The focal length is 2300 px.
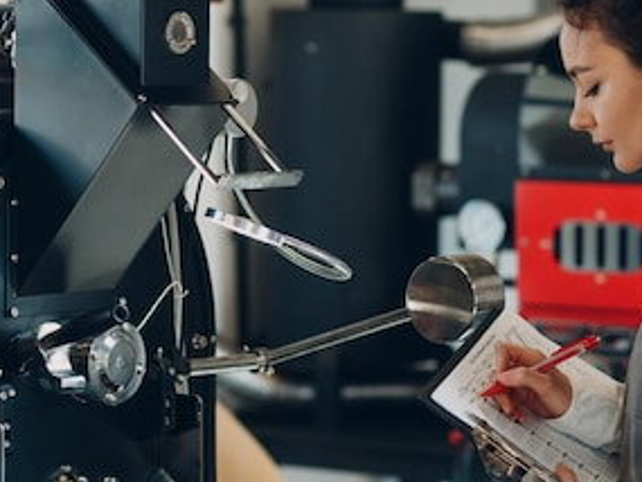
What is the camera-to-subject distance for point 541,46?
4.32 m

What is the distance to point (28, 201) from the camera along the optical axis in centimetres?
211

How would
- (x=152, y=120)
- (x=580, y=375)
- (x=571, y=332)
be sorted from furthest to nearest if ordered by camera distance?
(x=571, y=332) → (x=580, y=375) → (x=152, y=120)

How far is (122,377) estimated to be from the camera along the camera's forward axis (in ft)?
6.78

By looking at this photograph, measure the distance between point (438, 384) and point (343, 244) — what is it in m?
2.12

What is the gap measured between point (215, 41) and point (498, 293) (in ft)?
7.89

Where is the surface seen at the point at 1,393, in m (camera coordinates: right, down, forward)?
(-0.29, 0.14, 2.08)

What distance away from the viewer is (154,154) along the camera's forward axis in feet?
6.87

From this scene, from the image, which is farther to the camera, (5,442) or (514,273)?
(514,273)

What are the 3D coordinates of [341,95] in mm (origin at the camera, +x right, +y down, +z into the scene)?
(39, -276, 4370)

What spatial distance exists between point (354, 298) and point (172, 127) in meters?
2.32

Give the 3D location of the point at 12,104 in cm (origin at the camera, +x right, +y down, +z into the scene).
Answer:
(-31, -14, 231)

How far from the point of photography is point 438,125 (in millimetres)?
4493

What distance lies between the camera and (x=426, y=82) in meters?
4.45

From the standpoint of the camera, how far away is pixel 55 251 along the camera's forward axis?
2.11 metres

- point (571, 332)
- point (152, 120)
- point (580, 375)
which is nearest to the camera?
point (152, 120)

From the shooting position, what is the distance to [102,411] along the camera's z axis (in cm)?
219

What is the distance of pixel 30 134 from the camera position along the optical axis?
2.10 m

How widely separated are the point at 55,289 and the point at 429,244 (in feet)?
7.58

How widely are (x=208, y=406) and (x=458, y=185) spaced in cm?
195

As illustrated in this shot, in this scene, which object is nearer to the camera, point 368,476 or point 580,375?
point 580,375

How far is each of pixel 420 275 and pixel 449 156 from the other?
9.32 ft

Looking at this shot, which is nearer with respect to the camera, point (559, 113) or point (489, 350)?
point (489, 350)
